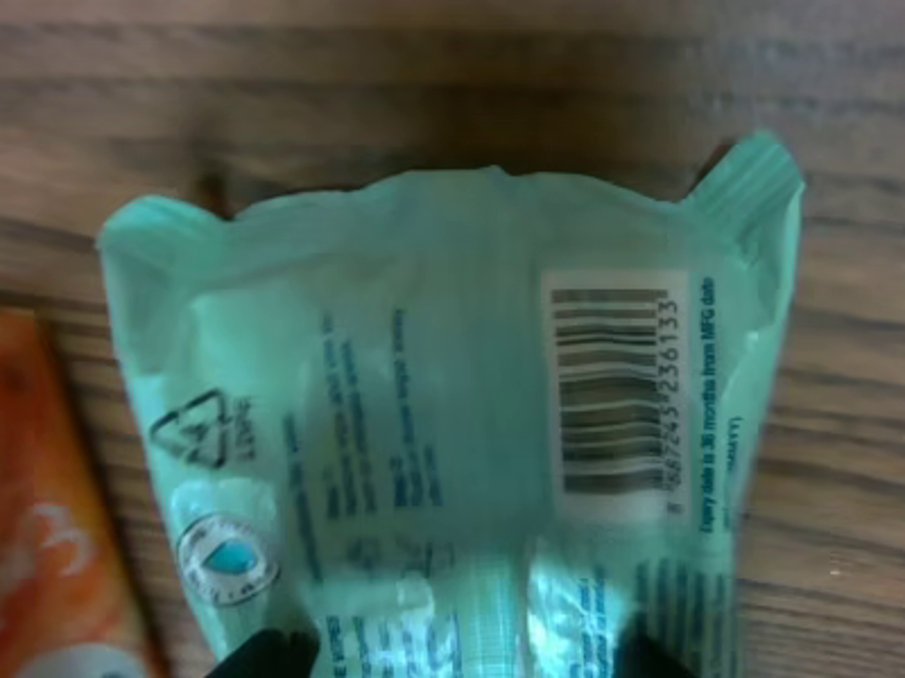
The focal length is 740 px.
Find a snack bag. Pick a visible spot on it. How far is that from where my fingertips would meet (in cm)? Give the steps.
Where the fingertips would meet: at (460, 673), depth ≈ 9.5 cm
Snack bag: at (446, 353), depth ≈ 7.8 cm
Ahead = object depth − fingertip depth = 7.8 − 9.5 = -1.7 cm
Right of the fingertips ≈ -0.1 cm
Down from the fingertips ≈ -4.0 cm
Straight-line distance = √(ahead² + right² + down²) = √((-1.7)² + (-0.1)² + (-4.0)²) = 4.3 cm
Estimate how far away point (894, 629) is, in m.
0.109
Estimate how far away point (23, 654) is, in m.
0.101
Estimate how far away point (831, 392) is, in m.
0.097
